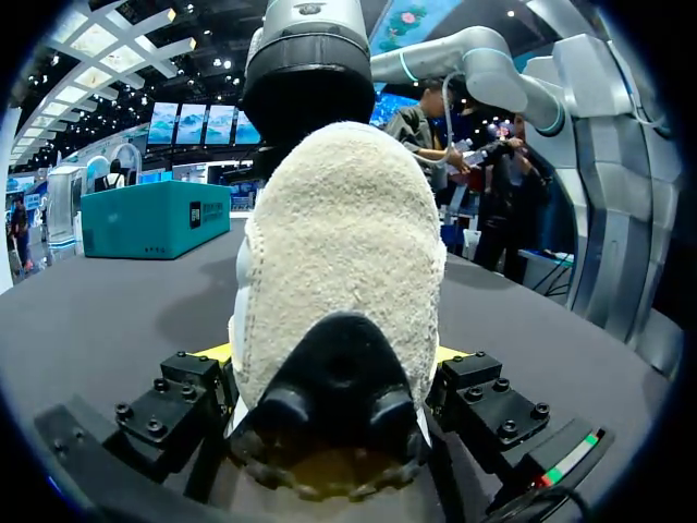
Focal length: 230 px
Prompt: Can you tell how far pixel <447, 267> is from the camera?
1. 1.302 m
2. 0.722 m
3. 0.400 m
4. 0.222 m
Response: 3

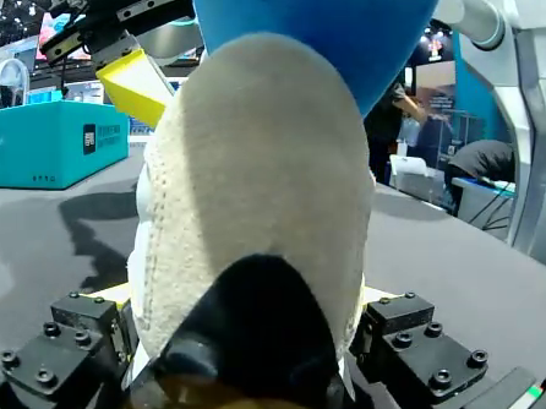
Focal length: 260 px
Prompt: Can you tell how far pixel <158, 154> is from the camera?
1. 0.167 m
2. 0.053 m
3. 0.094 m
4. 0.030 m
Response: 2

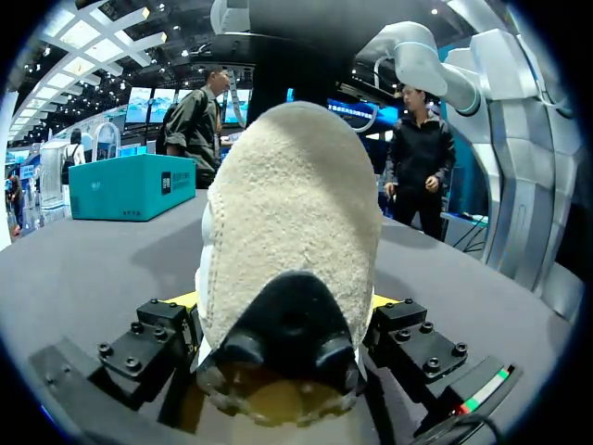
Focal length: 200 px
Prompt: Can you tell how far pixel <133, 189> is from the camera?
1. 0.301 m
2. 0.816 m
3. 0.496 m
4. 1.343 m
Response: 1

